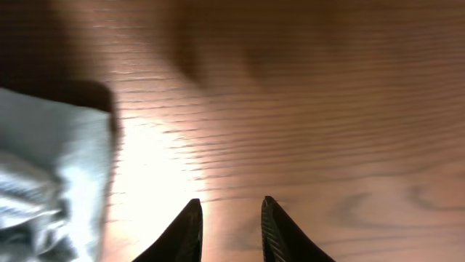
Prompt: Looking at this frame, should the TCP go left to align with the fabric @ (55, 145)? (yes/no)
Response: Yes.

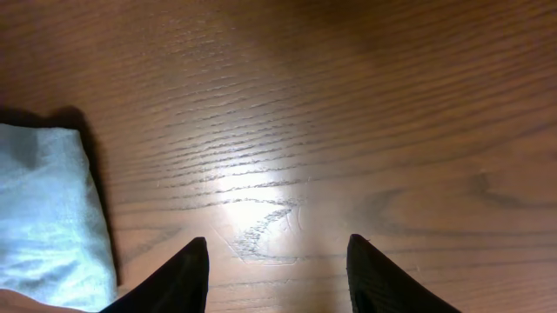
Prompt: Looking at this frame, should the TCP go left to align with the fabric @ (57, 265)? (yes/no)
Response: Yes.

